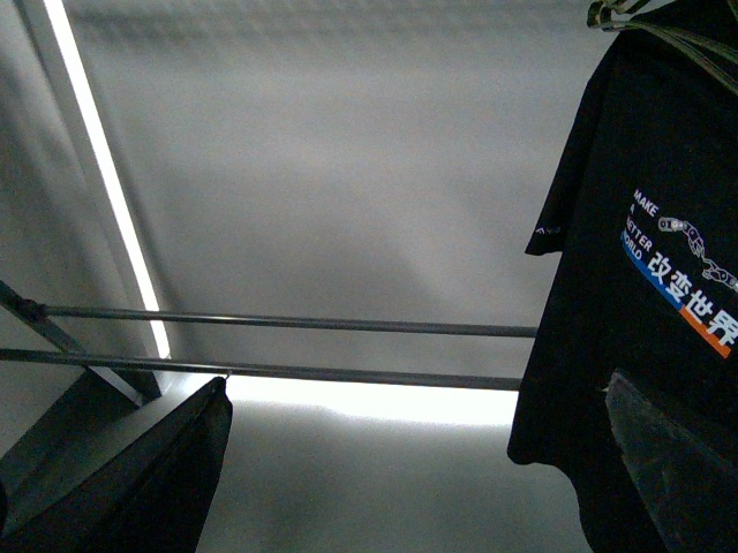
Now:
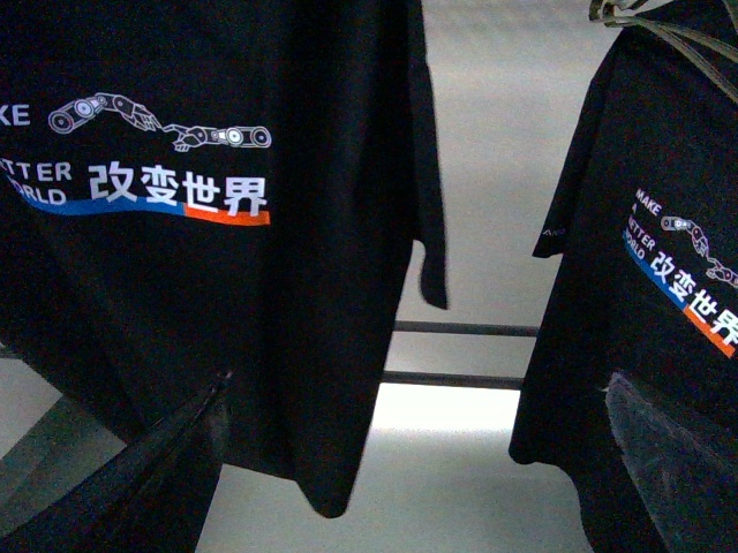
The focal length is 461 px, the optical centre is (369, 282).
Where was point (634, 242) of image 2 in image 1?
[632, 243]
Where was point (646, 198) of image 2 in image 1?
[643, 199]
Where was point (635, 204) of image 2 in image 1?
[633, 205]
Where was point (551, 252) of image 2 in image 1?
[545, 250]
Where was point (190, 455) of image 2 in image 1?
on the gripper
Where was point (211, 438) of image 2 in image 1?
on the gripper
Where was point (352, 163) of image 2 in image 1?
moved
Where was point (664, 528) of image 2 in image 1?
on the gripper
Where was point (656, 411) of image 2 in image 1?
on the gripper
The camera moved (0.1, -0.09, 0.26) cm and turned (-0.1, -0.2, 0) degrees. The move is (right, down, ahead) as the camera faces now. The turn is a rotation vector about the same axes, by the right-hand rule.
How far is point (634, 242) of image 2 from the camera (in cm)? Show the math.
Same point in image 1: (632, 243)
Lens distortion: small
Without the rotation = (632, 243) rotated by (0.1, 0.2, 0) degrees = (634, 242)
Parallax in x = 634 - 634 = 0 px, too small to triangulate
Depth ≈ 53.5 cm
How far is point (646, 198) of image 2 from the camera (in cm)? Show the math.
Same point in image 1: (643, 199)
Lens distortion: small
Without the rotation = (643, 199) rotated by (0.1, 0.2, 0) degrees = (645, 198)
Parallax in x = 645 - 646 = -1 px, too small to triangulate
Depth ≈ 51.1 cm
